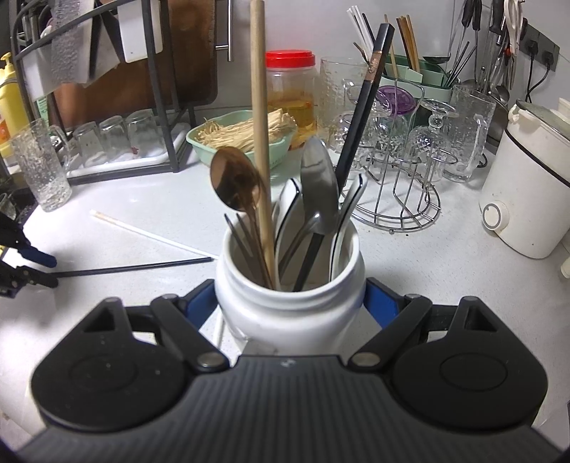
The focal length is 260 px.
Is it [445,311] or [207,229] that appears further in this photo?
[207,229]

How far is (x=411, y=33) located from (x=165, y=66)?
412mm

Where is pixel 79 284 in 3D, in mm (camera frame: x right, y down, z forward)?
(-251, 79, 234)

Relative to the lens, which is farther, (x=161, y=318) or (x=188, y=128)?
(x=188, y=128)

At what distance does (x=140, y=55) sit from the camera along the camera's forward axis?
276 millimetres

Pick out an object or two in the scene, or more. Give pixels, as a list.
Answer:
- wire glass rack (398,199)

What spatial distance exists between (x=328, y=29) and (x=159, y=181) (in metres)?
0.406

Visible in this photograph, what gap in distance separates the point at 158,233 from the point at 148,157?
0.555ft

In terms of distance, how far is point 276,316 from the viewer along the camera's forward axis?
3.83 inches

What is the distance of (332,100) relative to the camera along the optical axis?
0.400 metres

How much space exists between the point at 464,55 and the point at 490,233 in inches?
14.79

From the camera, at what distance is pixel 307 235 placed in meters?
0.117

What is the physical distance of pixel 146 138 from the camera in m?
0.402

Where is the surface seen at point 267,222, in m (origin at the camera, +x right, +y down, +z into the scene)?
(-0.009, 0.002, 0.107)

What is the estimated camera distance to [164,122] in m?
0.339

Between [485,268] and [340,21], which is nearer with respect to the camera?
[485,268]

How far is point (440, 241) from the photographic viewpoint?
11.45 inches

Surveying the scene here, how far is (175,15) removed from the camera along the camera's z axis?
321mm
